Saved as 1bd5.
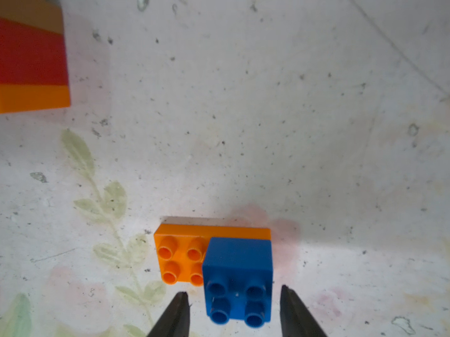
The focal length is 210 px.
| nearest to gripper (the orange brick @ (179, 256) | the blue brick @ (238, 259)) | the blue brick |
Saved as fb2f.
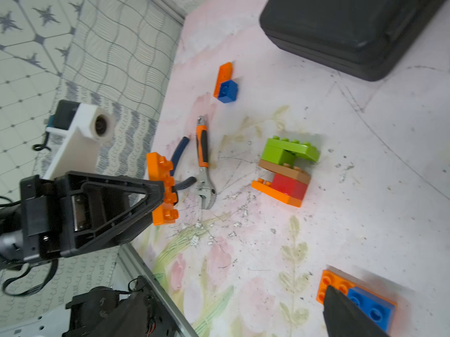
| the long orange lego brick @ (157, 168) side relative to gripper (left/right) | left |
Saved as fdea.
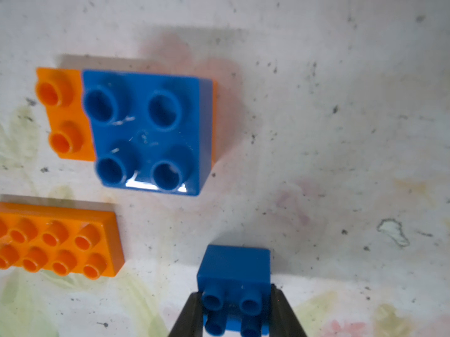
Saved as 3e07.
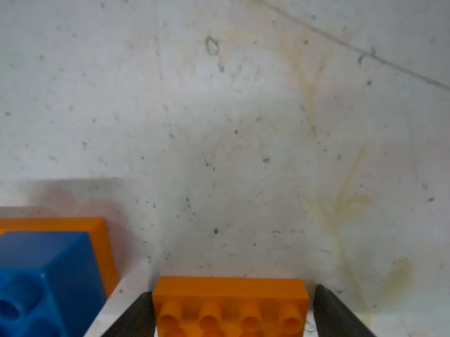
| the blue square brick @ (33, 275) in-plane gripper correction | 57 mm to the left, 40 mm up |
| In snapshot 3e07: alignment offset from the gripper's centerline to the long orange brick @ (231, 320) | 1 mm to the left, 0 mm down |
